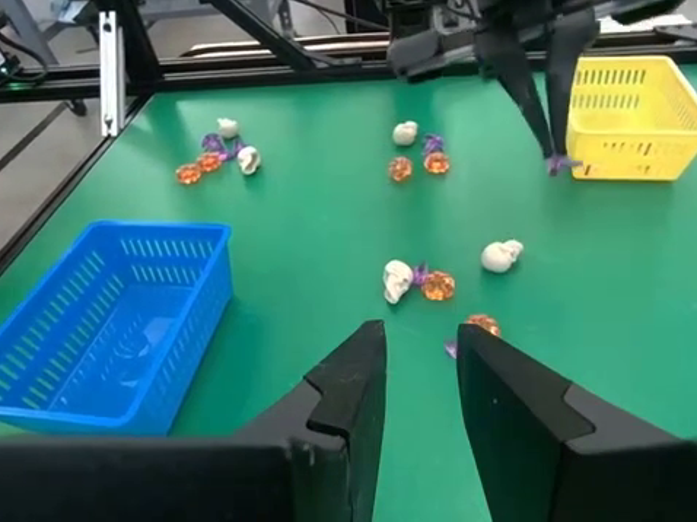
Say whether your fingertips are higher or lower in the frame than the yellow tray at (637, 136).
Lower.
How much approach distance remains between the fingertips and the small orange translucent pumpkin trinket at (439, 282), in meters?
0.228 meters.
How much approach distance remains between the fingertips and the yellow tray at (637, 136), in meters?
0.311 meters.
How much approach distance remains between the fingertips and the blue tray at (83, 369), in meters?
0.177 meters.
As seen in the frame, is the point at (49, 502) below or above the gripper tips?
Below.
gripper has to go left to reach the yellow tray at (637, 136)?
No.
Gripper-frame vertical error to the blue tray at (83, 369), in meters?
Down: 0.125 meters.
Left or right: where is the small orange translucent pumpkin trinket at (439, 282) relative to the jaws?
Right.
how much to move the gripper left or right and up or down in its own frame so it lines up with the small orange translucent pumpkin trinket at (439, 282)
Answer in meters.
Right: 0.034 meters; down: 0.081 meters.
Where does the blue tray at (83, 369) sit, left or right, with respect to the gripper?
Left.
